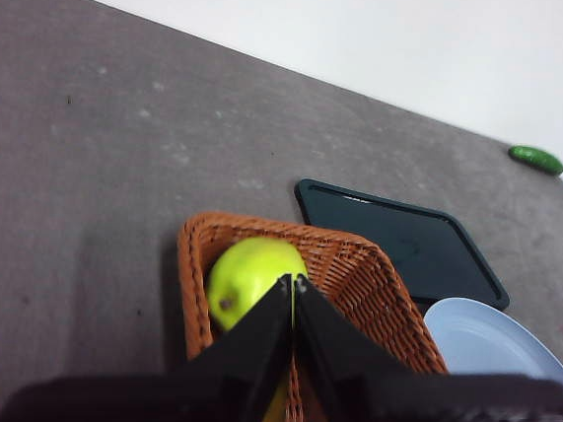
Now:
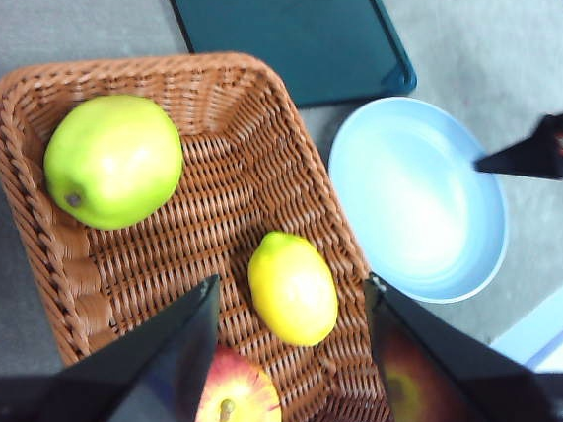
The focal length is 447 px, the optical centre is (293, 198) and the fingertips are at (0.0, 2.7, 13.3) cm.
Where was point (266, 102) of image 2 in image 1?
[376, 274]
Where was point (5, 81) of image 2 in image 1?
[197, 215]
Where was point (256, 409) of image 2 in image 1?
out of view
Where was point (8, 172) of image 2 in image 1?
[188, 271]
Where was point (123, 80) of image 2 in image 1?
[271, 235]
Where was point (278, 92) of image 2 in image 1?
[387, 266]
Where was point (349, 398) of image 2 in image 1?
out of view
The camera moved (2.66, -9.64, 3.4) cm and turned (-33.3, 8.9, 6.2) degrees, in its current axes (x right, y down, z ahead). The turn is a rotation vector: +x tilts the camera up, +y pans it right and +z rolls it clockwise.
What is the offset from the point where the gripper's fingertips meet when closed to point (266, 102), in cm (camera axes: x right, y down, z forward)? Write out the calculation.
In image 1: (376, 274)
Lens distortion: small
With the camera's turn undone = (376, 274) rotated by (33.3, -8.9, -6.2) degrees = (301, -3)
Shift in y = -3 − 102 = -105 px
Pixels from centre = -3 − 198 = -201 px
Depth = (focal length × move down − pixels from centre × move ahead) / shift = (447 × (-9.64) − (-201) × 3.4) / (-105) = (-4309.08 − (-683.4)) / (-105) = -3625.68 / (-105) = 34.5 cm
Right of the camera = (x − centre x) × depth / focal length = (266 − 293) × 34.5 / 447 = -2.1 cm
Down from the camera = (y − centre y) × depth / focal length = (102 − 198) × 34.5 / 447 = -7.4 cm
Offset = (right, down, depth) − fingertips = (-2.1, -7.4, 34.5) − (0.0, 2.7, 13.3) = (-2.1, -10.1, 21.2) cm
Between the fingers? no
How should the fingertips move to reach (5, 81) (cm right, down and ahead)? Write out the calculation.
In image 1: (197, 215)
Lens distortion: small
With the camera's turn undone = (197, 215) rotated by (33.3, -8.9, -6.2) degrees = (83, -60)
Shift in y = -60 − 81 = -141 px
Pixels from centre = -60 − 198 = -258 px
Depth = (focal length × move down − pixels from centre × move ahead) / shift = (447 × (-9.64) − (-258) × 3.4) / (-141) = (-4309.08 − (-877.2)) / (-141) = -3431.88 / (-141) = 24.3 cm
Right of the camera = (x − centre x) × depth / focal length = (5 − 293) × 24.3 / 447 = -15.7 cm
Down from the camera = (y − centre y) × depth / focal length = (81 − 198) × 24.3 / 447 = -6.4 cm
Offset = (right, down, depth) − fingertips = (-15.7, -6.4, 24.3) − (0.0, 2.7, 13.3) = (-15.7, -9.1, 11.0) cm
Between the fingers? no
